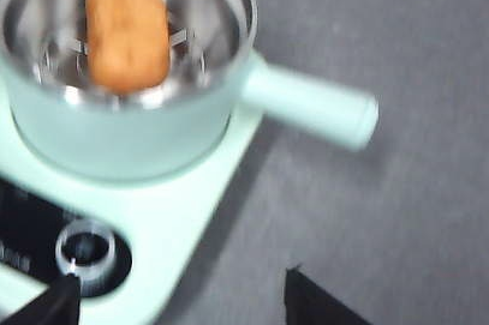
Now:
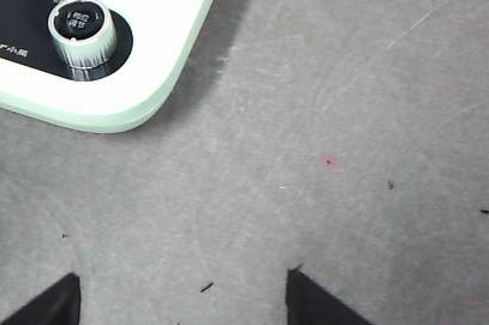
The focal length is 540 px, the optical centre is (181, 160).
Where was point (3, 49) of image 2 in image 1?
[7, 255]
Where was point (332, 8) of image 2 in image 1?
[317, 228]
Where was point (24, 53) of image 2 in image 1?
[27, 261]
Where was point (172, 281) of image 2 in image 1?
out of view
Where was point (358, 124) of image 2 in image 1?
out of view
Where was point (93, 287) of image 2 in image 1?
out of view
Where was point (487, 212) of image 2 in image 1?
out of view
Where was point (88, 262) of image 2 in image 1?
out of view
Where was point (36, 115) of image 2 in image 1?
hidden
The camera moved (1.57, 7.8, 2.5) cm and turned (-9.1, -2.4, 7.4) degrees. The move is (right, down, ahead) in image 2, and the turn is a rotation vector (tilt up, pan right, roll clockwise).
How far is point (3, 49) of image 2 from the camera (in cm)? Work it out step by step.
Match in image 1: (7, 255)
Lens distortion: small
With the camera's turn undone = (7, 255) rotated by (9.1, 2.4, -7.4) degrees = (42, 187)
Shift in y = 187 − 49 = 138 px
Pixels from centre = 187 − 160 = 27 px
Depth = (focal length × move down − pixels from centre × move ahead) ÷ shift = (540 × 7.8 − 27 × 2.5) ÷ 138 = (4212 − 67.5) ÷ 138 = 4144.5 ÷ 138 = 30.0 cm
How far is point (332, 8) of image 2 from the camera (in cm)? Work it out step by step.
Match in image 1: (317, 228)
Lens distortion: small
With the camera's turn undone = (317, 228) rotated by (9.1, 2.4, -7.4) degrees = (343, 123)
Shift in y = 123 − 8 = 115 px
Pixels from centre = 123 − 160 = -37 px
Depth = (focal length × move down − pixels from centre × move ahead) ÷ shift = (540 × 7.8 − (-37) × 2.5) ÷ 115 = (4212 − (-92.5)) ÷ 115 = 4304.5 ÷ 115 = 37.4 cm
